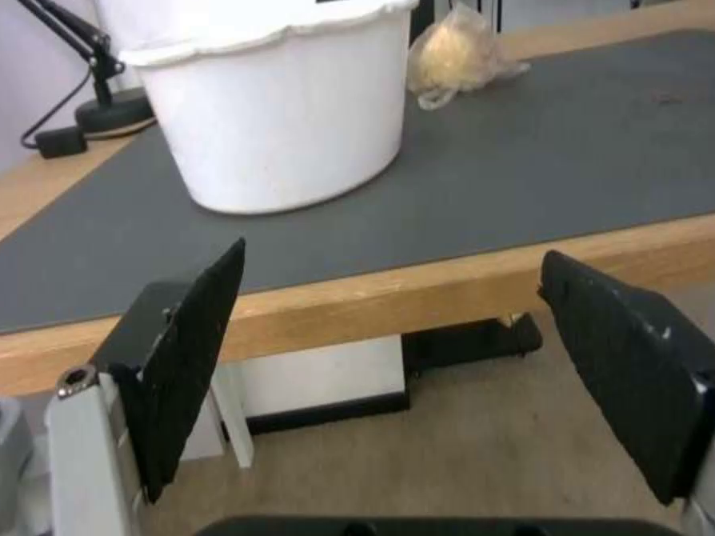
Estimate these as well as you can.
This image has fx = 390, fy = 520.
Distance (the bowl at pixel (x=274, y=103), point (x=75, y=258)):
17 centimeters
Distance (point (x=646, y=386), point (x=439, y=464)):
104 centimeters
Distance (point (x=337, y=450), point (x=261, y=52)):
101 centimeters
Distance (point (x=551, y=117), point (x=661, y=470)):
32 centimeters
